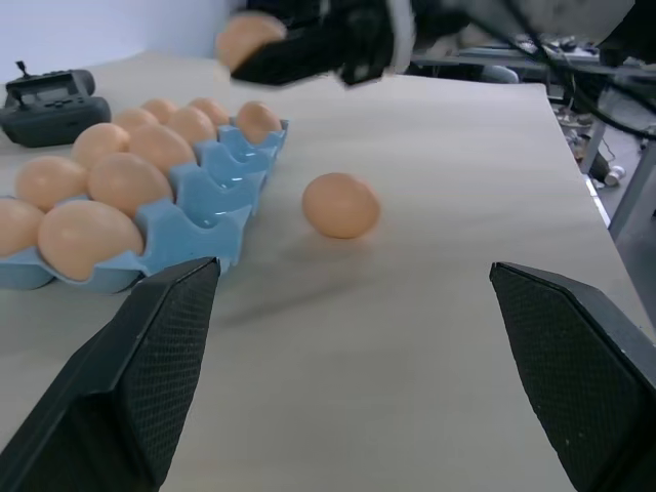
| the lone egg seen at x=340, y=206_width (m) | 0.048 |
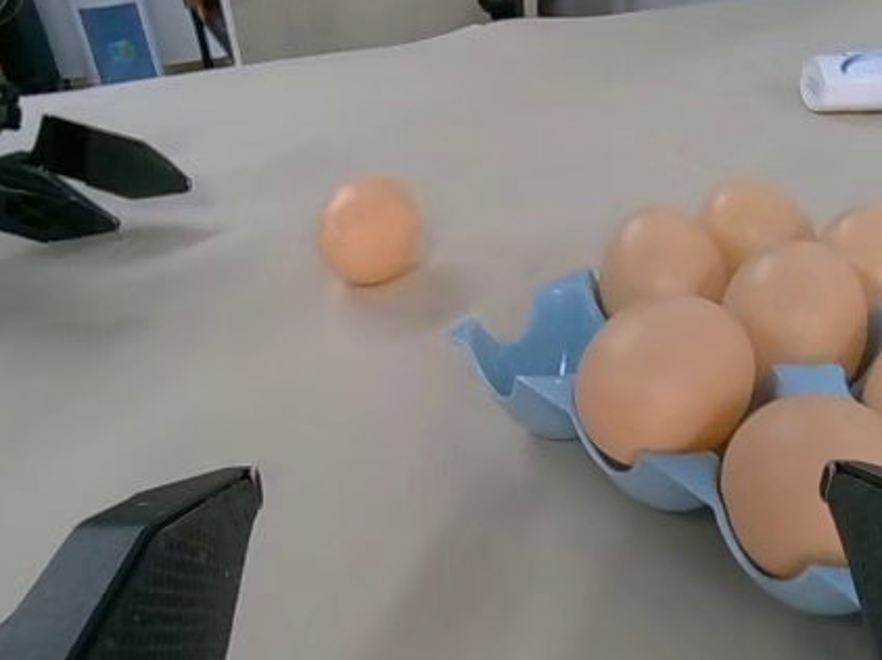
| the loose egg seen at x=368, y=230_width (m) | 0.042 |
